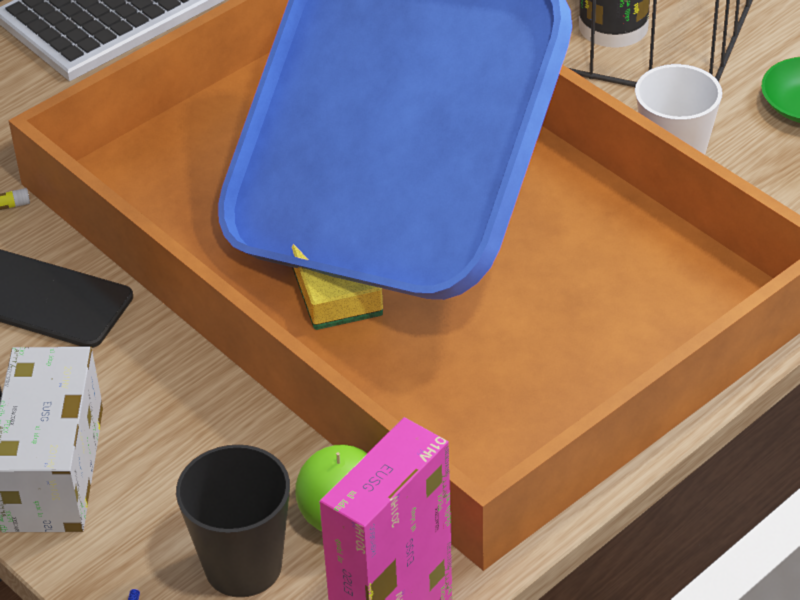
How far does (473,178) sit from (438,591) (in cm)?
35.6

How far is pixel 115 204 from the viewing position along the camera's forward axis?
1.787 meters

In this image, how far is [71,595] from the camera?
5.224 ft

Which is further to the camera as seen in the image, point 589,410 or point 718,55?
point 718,55

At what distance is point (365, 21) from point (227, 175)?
17.7 cm

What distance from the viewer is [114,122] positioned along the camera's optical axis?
76.60 inches

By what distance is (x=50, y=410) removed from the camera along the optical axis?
5.337 ft

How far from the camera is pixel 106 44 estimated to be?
2.040 m

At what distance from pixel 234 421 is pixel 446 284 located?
0.203 m

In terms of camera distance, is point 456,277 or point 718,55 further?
point 718,55

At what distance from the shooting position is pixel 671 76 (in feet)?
6.209

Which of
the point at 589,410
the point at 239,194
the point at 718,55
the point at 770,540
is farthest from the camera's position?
the point at 718,55

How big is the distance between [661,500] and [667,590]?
139 millimetres

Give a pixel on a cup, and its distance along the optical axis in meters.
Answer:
(680, 102), 1.907 meters

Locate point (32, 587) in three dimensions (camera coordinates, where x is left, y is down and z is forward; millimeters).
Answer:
(274, 214, 1599)

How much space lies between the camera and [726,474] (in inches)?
105.35

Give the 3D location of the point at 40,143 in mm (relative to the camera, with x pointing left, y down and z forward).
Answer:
(309, -135, 1846)

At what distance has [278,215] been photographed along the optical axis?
5.978ft
